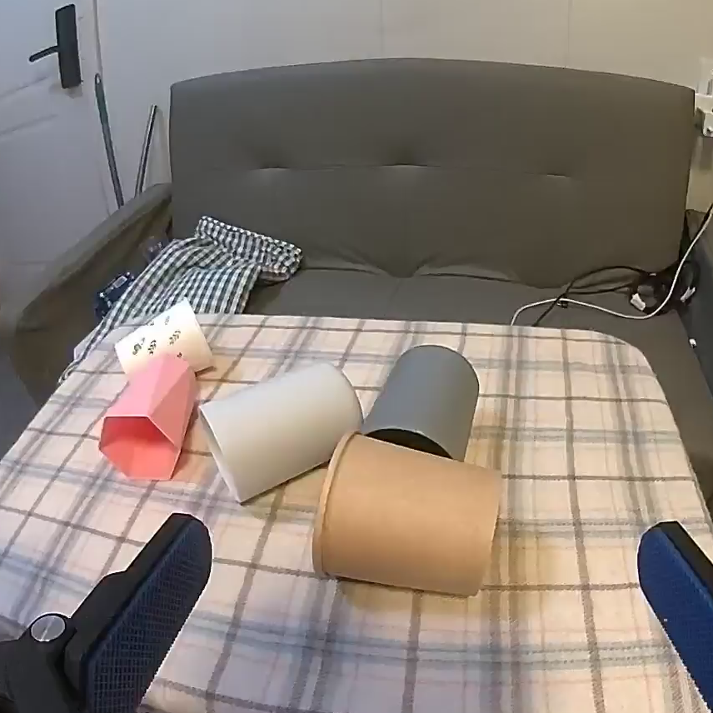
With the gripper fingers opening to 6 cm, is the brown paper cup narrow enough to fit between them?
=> no
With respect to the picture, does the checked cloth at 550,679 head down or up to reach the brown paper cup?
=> up
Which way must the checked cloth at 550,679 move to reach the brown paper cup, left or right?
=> left
